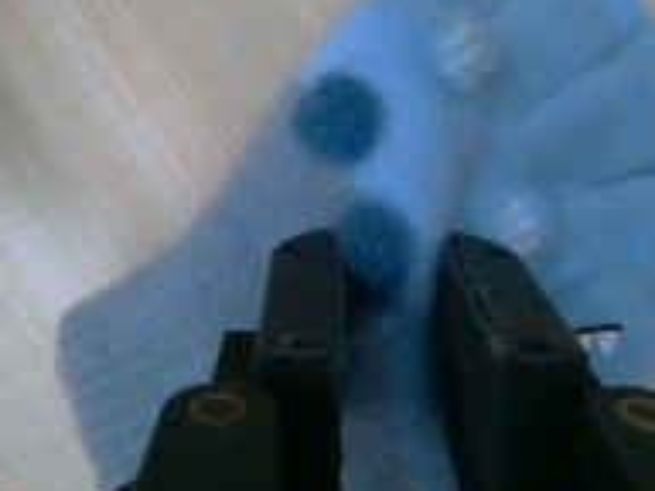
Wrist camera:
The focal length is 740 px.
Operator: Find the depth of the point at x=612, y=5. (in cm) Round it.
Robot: 13
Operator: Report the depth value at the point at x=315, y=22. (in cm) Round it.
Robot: 15
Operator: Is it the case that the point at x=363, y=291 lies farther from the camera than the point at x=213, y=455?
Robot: Yes
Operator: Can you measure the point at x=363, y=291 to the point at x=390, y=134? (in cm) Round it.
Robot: 2
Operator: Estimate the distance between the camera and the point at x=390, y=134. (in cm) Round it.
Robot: 9
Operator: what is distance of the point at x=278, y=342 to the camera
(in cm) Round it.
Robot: 7
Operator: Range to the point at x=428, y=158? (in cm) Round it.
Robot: 9
